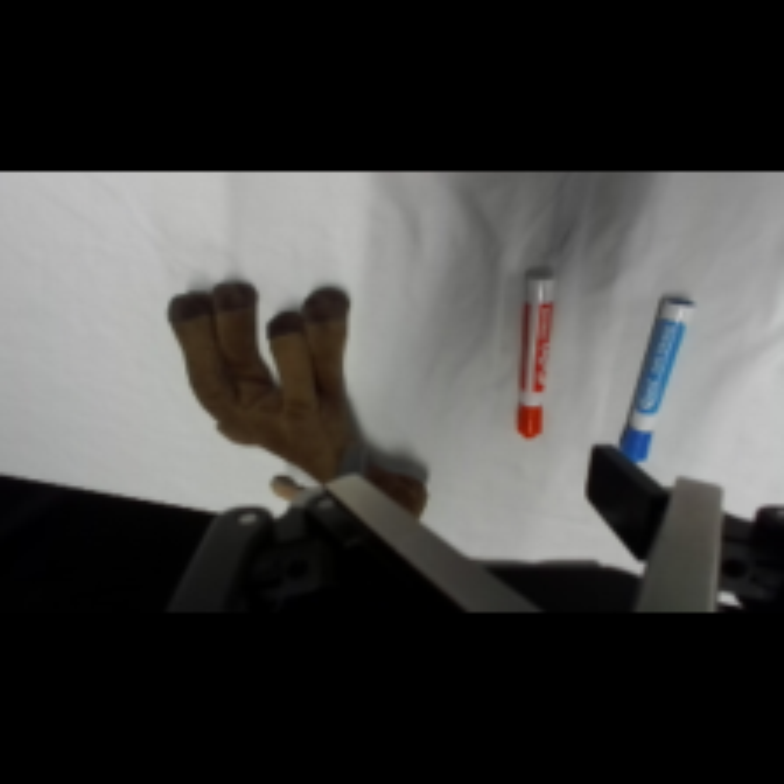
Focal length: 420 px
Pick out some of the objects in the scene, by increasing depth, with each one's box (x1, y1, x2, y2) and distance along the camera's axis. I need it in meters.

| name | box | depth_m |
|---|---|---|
| blue marker | [620, 298, 696, 462] | 0.282 |
| red marker | [518, 270, 556, 438] | 0.301 |
| brown plush toy | [168, 284, 427, 518] | 0.309 |

